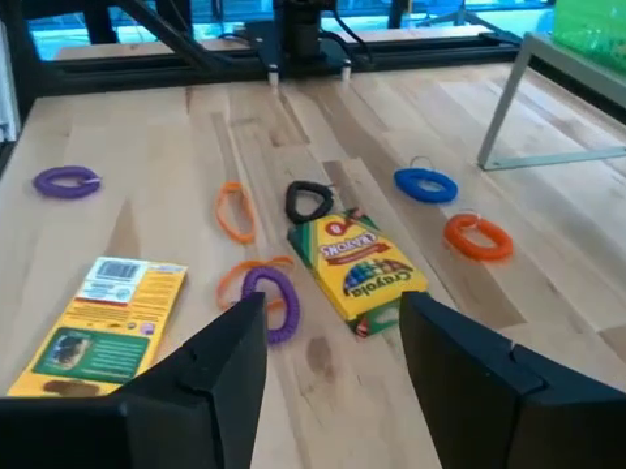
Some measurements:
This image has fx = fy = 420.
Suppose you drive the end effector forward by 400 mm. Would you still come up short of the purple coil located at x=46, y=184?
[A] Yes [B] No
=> B
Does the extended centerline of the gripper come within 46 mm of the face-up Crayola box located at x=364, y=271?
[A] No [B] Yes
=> A
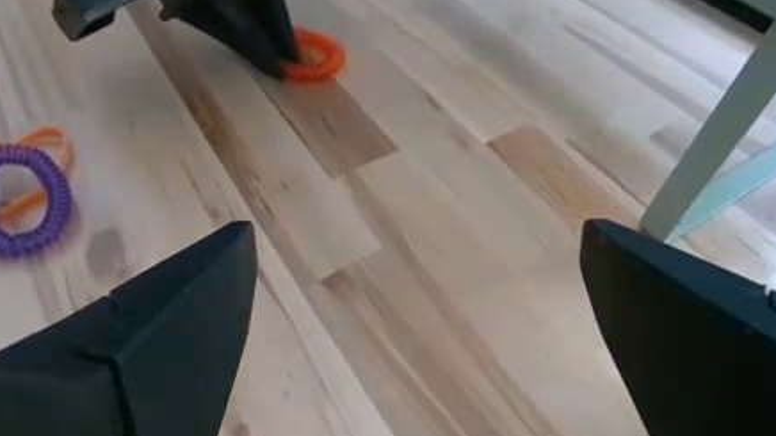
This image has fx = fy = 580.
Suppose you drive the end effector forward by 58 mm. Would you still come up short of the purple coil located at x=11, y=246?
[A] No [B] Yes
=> B
